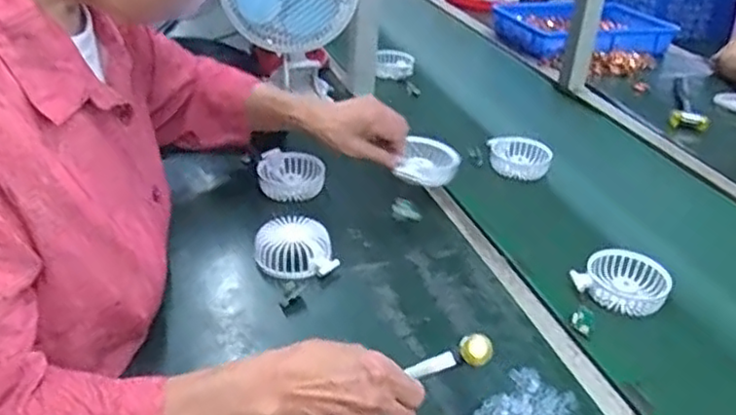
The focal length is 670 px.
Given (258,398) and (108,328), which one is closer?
(258,398)

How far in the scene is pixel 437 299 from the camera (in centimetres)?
72.9

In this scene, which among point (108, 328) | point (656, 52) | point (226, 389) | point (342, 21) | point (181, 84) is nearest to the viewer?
point (226, 389)

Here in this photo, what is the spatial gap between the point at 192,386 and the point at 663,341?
480mm

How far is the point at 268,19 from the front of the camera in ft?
3.435

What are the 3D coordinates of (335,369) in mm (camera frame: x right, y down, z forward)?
(-25, 124, 514)

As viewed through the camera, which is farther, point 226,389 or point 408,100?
point 408,100

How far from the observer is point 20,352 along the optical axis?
0.464 m

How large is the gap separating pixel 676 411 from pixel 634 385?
0.141 ft

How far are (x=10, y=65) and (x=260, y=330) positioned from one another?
33.7 cm

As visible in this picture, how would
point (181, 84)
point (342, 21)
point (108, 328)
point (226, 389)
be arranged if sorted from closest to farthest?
point (226, 389) < point (108, 328) < point (181, 84) < point (342, 21)

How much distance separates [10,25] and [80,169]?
0.119 meters

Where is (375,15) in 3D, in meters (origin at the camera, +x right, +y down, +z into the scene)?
(0.012, -0.312, 1.090)

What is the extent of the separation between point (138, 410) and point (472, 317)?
361 mm

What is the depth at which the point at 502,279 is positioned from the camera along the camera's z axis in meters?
0.758

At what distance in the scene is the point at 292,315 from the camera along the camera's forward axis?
2.325 ft

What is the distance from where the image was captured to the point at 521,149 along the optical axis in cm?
100.7

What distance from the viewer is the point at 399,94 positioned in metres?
1.262

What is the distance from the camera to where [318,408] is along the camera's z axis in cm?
50.7

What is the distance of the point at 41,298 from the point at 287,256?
29.2 centimetres

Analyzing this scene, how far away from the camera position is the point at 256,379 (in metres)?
0.503

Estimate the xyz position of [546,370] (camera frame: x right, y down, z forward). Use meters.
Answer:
(0.172, 0.157, 0.644)

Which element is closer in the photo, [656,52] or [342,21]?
[342,21]
